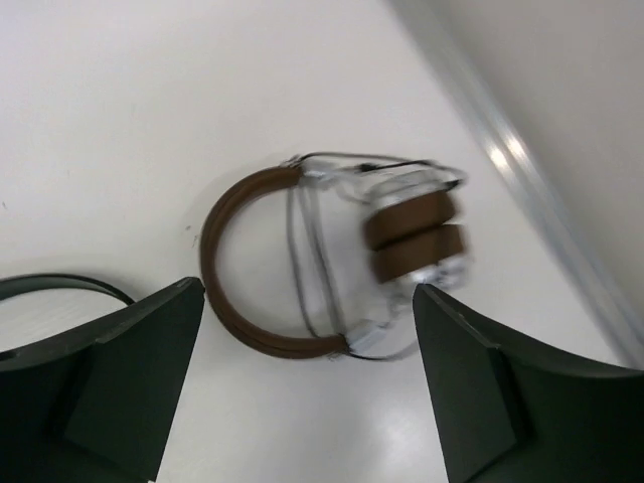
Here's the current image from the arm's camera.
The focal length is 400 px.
**Question:** The spot at column 227, row 223 and the spot at column 613, row 313: which is further from the camera?
**Answer:** I think the spot at column 613, row 313.

**Question:** Between the headphones at column 389, row 225 and the spot at column 341, row 120, which is at greater depth?
**Answer:** The spot at column 341, row 120 is farther.

**Question:** From the camera, how far is the spot at column 533, row 218?
**Answer:** The camera is 0.393 meters from the spot at column 533, row 218.

**Question:** What's the distance from my viewpoint to the spot at column 114, row 64?
**Answer:** It's about 0.310 meters away.

**Question:** The spot at column 56, row 381 is how far from the camera?
**Answer:** It's about 0.070 meters away.

**Question:** How far apart are the spot at column 389, row 393 and the headphones at column 389, row 225 in real space, point to point?
**Answer:** Looks like 0.137 meters.

